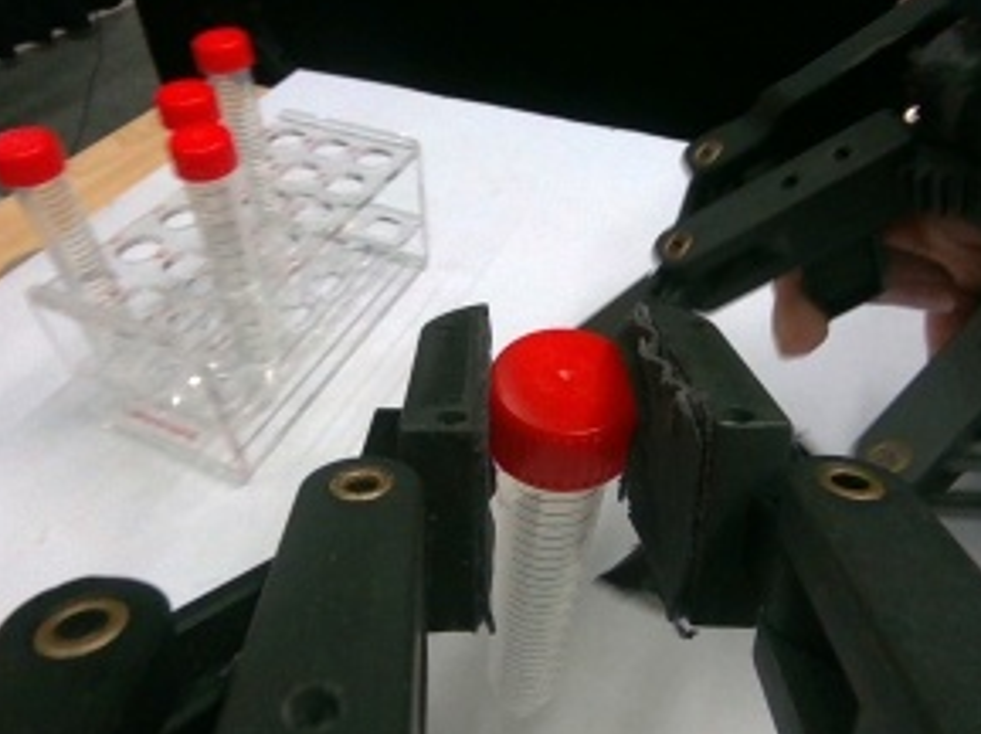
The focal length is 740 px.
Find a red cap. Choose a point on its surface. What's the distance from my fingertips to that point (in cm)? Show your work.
Where the fingertips would meet: at (554, 393), depth ≈ 11.4 cm
Red cap: at (565, 406), depth ≈ 8.9 cm
Forward = object depth - fingertip depth = 8.9 - 11.4 = -2.5 cm
Right of the fingertips ≈ -0.1 cm
Down from the fingertips ≈ 0.0 cm
Total distance = √(forward² + right² + down²) = √((-2.5)² + (-0.1)² + 0.0²) = 2.5 cm
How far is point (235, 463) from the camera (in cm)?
28.9
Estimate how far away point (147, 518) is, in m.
0.281
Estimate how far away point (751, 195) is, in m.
0.143
